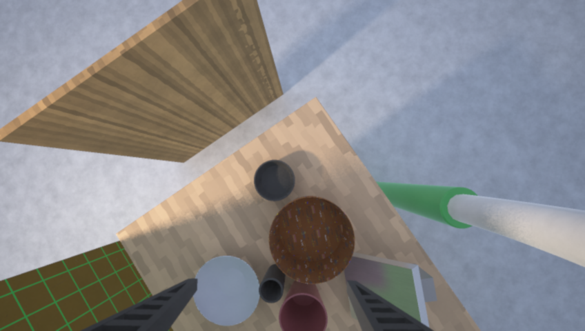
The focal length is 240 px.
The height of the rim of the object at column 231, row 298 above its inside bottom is 0.041 meters.
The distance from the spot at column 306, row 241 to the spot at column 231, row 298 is 0.219 meters.
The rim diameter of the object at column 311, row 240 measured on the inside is 0.161 meters.
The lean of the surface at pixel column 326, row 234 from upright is 90 deg.
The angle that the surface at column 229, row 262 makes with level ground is 38 deg.
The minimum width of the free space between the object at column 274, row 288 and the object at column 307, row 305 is 0.007 meters.
